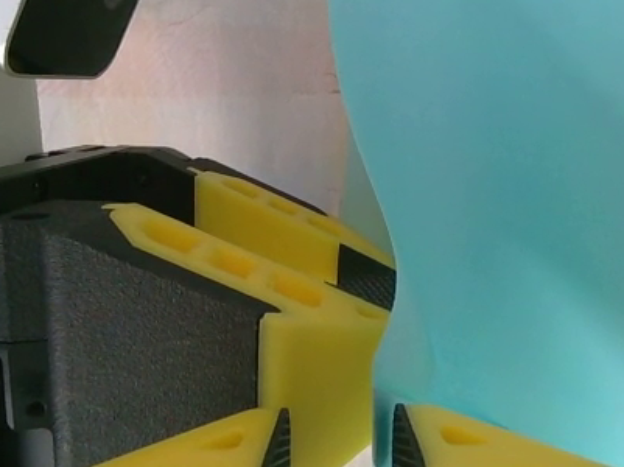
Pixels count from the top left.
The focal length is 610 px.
depth of pixel (528, 459)
Measure in cm.
7.1cm
What's the z-distance of pixel (411, 53) from the camera, in cm?
13.9cm
Pixel (447, 95) closer than 20cm to the lens?
Yes
Along the viewing direction, how far away is pixel (45, 148), in cm?
46.8cm
does pixel (106, 351) exceed 14cm in distance from the camera
No
camera to pixel (478, 279) distance pls
Measure in cm.
13.0cm
Estimate the real-world distance between pixel (411, 53) and pixel (528, 459). Measure in cm.
9.6cm
depth from camera for pixel (122, 285)
Measure in cm.
9.3cm
